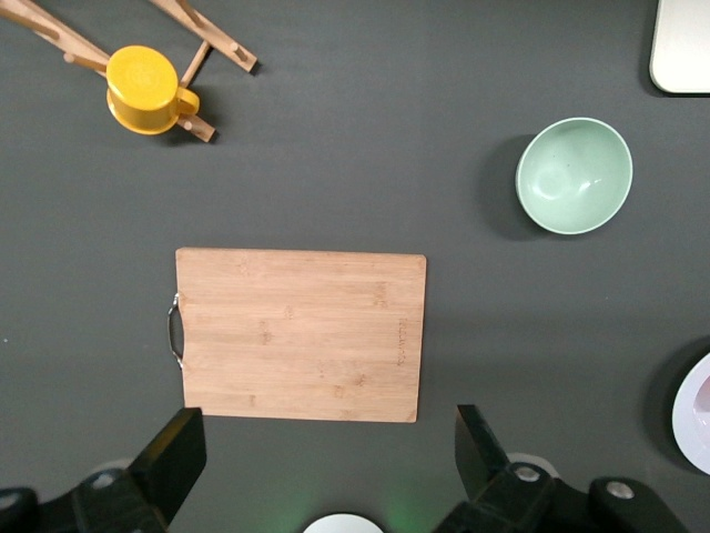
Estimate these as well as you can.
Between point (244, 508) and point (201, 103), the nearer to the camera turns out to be point (201, 103).
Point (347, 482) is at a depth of 64.3 cm.
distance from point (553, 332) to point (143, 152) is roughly 60.1 cm
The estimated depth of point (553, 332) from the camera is 59.3 cm.
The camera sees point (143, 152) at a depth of 55.7 cm.
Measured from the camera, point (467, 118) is 54.3 cm away.
